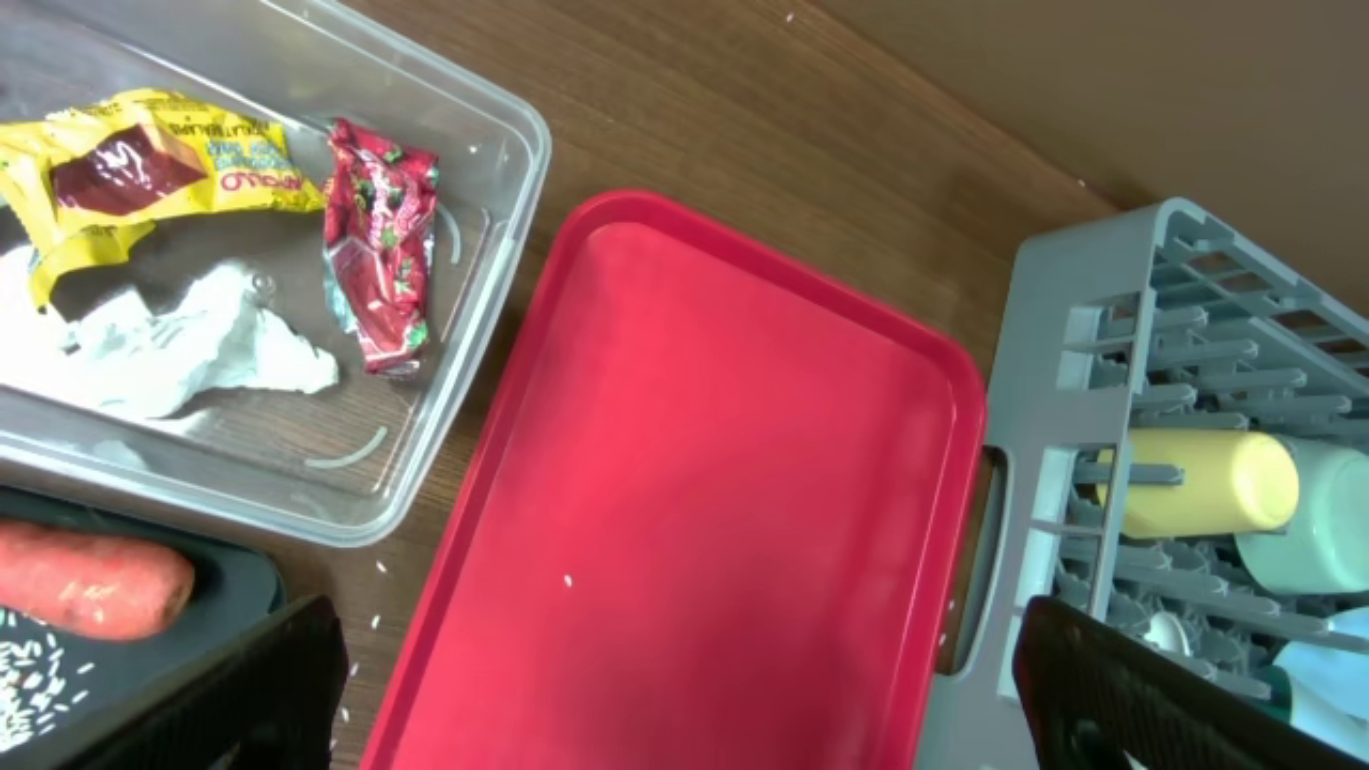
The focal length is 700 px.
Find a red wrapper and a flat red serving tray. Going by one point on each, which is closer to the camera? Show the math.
Red wrapper: at (381, 238), depth ≈ 32.8 cm
Flat red serving tray: at (685, 407), depth ≈ 39.4 cm
Depths: 32.8 < 39.4
Answer: red wrapper
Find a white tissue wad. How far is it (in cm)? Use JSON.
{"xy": [195, 345], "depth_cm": 29.6}
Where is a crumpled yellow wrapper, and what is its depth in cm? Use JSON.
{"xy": [150, 159], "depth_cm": 27.0}
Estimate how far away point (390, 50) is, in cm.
26.6
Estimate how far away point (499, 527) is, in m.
0.350
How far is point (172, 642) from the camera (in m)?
0.294
